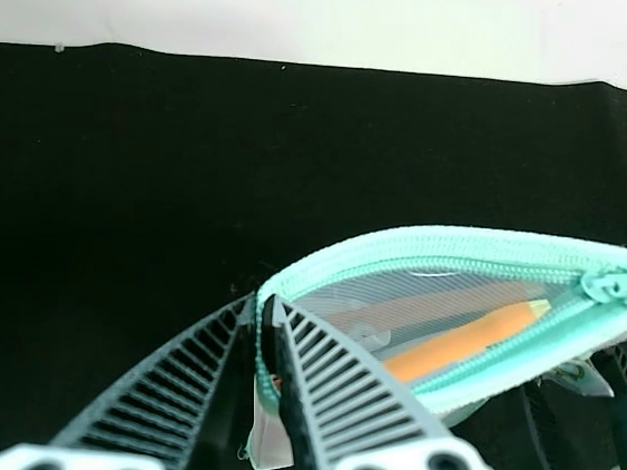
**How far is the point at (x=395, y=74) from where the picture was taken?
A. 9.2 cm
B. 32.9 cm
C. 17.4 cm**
B.

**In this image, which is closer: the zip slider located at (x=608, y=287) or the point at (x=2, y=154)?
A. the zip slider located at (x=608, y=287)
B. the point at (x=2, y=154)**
A.

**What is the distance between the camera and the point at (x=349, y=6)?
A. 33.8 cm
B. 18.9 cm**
A.

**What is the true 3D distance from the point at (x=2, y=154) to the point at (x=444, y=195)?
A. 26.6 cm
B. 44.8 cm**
A.

